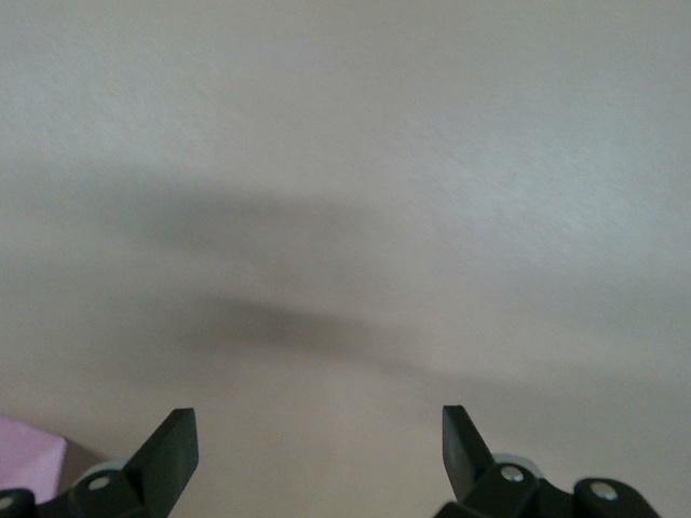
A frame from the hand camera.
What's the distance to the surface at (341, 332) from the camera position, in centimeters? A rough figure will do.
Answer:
Close to 27 centimeters.
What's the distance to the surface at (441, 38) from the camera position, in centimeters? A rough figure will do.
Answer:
Close to 24 centimeters.
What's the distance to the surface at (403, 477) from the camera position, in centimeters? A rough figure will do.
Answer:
Close to 29 centimeters.
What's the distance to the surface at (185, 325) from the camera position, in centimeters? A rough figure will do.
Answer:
Close to 28 centimeters.
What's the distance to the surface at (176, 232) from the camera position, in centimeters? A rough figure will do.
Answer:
Close to 27 centimeters.
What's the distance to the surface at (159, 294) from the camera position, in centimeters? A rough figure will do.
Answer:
Close to 28 centimeters.
